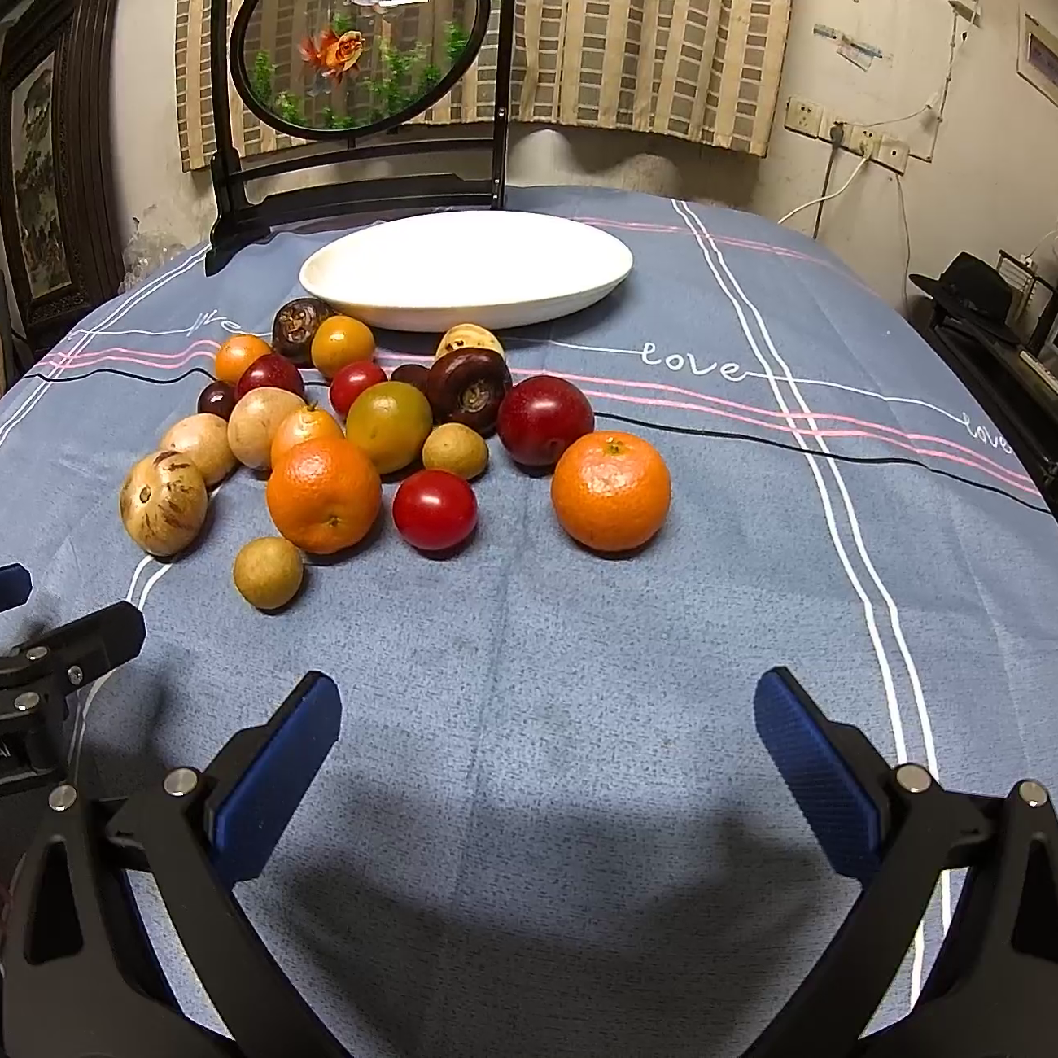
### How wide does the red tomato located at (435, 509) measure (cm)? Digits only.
3.2

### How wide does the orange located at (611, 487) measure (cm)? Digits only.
4.3

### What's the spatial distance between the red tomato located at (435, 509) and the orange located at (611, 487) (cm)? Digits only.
6.3

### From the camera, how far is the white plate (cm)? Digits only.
37.0

